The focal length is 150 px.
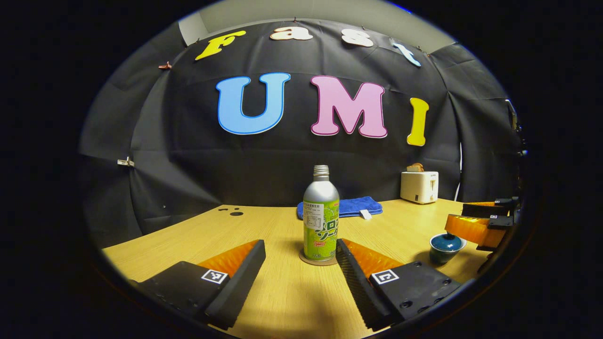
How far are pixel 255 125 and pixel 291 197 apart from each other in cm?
37.6

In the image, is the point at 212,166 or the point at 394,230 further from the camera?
the point at 212,166

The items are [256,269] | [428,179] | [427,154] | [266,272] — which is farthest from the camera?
[427,154]

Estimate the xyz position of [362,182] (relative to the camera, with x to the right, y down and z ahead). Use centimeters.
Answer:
(28.6, 5.9, 65.9)

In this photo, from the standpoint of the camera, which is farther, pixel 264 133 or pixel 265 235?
pixel 264 133

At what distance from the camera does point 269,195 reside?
2.129 feet

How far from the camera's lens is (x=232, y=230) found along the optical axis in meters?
0.385

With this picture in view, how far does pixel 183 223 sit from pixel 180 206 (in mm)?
248

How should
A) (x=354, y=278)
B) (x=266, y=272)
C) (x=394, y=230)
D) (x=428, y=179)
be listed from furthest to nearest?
(x=428, y=179)
(x=394, y=230)
(x=266, y=272)
(x=354, y=278)

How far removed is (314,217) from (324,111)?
493mm

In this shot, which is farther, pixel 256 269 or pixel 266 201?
pixel 266 201

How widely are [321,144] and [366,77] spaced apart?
1.457 feet

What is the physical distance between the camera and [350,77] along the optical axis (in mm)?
527

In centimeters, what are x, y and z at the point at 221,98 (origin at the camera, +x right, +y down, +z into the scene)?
(-34.1, -35.8, 51.3)

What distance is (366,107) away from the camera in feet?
1.847

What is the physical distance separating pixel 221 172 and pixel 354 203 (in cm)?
60.1

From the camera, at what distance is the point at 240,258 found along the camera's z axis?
10.1 centimetres

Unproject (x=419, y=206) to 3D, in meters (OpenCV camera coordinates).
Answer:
(0.527, 0.178, 0.502)

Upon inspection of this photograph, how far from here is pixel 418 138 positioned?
1.956 feet

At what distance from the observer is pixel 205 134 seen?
0.546 meters

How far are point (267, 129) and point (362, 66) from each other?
0.582 meters

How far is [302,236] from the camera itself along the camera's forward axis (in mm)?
364

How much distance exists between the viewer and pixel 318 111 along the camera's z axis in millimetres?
561
